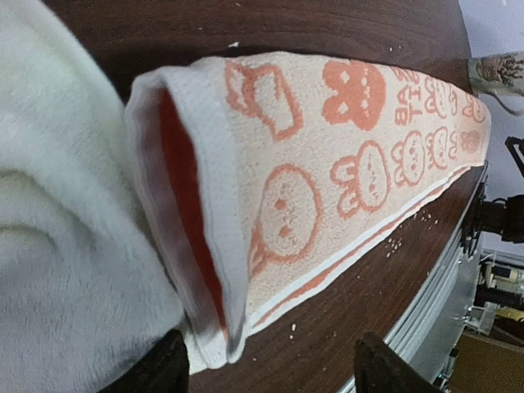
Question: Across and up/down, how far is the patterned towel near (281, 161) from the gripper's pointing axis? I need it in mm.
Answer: 4 to the right, then 53 up

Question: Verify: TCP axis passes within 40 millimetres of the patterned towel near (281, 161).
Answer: nope

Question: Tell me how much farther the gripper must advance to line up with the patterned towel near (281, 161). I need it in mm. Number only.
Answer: 60

